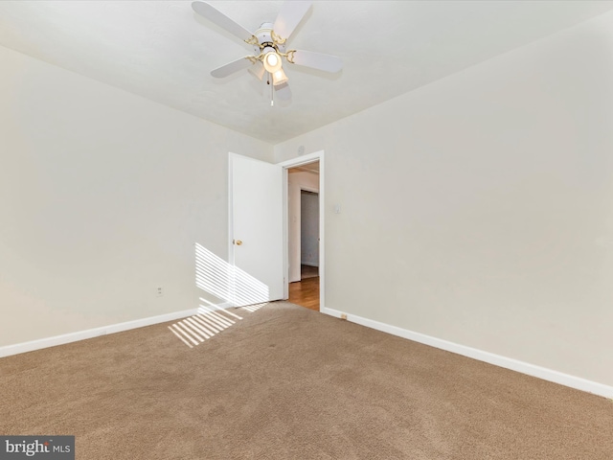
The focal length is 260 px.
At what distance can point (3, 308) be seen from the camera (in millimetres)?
2207

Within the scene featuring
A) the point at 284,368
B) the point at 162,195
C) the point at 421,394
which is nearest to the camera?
the point at 421,394

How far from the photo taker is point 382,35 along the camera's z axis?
1.98 m

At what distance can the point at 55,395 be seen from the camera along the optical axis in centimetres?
171

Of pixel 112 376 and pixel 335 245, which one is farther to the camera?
pixel 335 245

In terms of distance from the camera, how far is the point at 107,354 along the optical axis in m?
2.29

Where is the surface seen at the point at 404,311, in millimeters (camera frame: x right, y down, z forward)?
(1034, 863, 2752)

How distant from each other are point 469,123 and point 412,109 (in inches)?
23.6

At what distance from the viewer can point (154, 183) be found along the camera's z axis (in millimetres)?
3059

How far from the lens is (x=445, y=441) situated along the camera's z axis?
1.36 meters

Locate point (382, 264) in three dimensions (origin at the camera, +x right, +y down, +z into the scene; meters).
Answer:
(0.86, 0.38, 2.95)

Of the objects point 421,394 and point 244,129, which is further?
point 244,129

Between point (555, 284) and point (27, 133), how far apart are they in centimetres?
452

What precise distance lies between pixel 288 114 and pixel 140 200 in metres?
2.02

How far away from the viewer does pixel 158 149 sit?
309cm

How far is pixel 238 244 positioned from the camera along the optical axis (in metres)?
3.76

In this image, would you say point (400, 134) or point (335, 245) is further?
point (335, 245)

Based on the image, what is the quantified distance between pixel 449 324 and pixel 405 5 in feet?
8.39

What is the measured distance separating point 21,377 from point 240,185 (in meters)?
2.80

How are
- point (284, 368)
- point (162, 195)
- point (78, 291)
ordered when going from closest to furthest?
point (284, 368), point (78, 291), point (162, 195)

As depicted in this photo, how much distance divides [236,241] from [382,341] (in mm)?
2304

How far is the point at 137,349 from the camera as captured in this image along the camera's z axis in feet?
7.85

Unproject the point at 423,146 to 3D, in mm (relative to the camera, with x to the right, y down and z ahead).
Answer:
(1176, -840, 2619)
